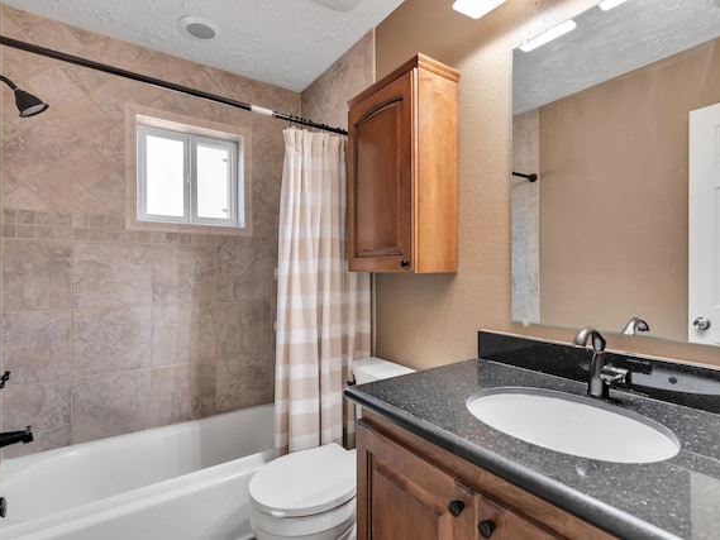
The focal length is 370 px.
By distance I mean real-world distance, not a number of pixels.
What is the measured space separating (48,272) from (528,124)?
7.49 feet

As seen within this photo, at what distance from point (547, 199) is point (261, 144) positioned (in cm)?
190

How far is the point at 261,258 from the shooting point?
8.08 feet

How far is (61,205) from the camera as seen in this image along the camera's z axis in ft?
6.28

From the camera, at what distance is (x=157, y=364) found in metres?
2.14

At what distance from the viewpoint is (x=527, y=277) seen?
1.24 meters

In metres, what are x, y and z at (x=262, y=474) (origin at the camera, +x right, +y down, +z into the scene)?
(-0.37, 0.79, 1.42)

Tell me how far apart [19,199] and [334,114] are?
1685mm

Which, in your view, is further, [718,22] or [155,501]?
[155,501]

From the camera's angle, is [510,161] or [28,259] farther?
[28,259]

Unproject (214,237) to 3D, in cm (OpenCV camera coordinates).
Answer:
(-90, -20, 230)

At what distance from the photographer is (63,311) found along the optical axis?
191cm

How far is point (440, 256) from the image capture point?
1.44m

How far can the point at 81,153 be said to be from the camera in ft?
6.43

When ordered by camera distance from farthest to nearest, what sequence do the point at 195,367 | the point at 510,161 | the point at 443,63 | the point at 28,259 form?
1. the point at 195,367
2. the point at 28,259
3. the point at 443,63
4. the point at 510,161

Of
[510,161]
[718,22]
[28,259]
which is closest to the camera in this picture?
[718,22]

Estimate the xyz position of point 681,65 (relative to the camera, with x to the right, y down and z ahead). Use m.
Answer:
(0.82, -0.52, 0.90)

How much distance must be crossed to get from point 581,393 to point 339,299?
119cm

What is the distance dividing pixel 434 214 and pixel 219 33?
157 centimetres

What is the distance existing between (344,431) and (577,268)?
150cm

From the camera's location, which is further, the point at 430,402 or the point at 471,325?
the point at 471,325

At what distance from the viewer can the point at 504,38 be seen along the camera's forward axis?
4.30 feet

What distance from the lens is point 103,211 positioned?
2.01m
